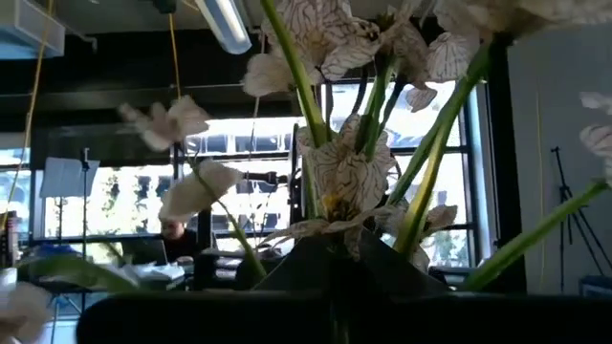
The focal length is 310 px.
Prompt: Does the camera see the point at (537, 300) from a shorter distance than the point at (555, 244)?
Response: yes

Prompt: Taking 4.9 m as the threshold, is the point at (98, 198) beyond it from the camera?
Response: no

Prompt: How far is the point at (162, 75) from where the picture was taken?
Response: It's about 3.25 m away.

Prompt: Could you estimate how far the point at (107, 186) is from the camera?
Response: The depth is 3.32 m.

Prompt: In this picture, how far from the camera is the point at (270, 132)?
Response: Depth: 3.36 m.

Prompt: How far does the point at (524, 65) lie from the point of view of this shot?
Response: I'd say 3.01 m.

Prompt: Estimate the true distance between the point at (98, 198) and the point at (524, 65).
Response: Straight line: 4.59 m.

